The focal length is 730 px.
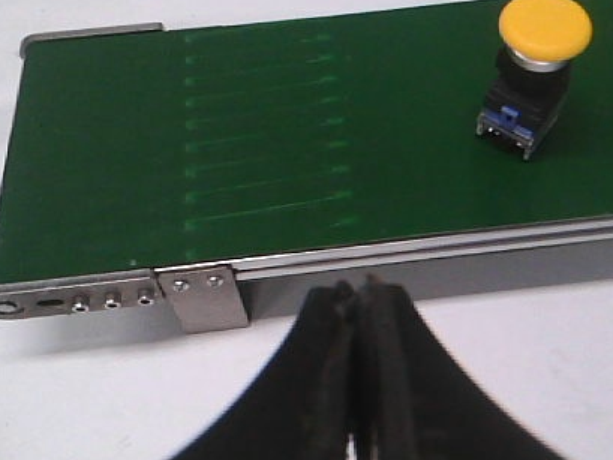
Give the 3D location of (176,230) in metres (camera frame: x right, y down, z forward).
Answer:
(-0.060, 0.000, 0.347)

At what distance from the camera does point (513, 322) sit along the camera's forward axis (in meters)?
0.385

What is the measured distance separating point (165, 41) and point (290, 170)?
0.373ft

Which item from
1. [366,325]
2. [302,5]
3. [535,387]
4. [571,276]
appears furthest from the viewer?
[302,5]

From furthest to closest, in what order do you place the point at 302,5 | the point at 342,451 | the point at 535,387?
the point at 302,5
the point at 535,387
the point at 342,451

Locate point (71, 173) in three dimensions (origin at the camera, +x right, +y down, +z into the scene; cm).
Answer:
(-11.4, -2.8, 36.7)

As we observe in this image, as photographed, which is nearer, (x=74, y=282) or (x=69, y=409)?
(x=74, y=282)

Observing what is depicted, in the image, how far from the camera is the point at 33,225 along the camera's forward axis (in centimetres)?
35.4

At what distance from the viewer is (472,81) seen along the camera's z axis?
37.7cm

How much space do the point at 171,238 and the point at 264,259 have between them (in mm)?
44

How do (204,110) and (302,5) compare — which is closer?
(204,110)

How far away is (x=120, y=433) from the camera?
0.374 metres

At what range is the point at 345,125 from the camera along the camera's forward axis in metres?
0.370

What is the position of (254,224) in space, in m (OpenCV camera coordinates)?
(-0.024, -0.003, 0.345)

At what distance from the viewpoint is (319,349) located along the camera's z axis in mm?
98

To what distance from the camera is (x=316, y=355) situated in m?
0.096

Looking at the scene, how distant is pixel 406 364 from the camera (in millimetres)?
93

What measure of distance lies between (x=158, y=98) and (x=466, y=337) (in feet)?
0.669

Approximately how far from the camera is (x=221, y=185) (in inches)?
14.06

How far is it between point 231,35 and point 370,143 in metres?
0.107

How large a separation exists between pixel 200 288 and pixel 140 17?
24.7 centimetres

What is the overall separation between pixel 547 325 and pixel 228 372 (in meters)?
0.166

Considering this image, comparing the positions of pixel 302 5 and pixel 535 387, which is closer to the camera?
pixel 535 387
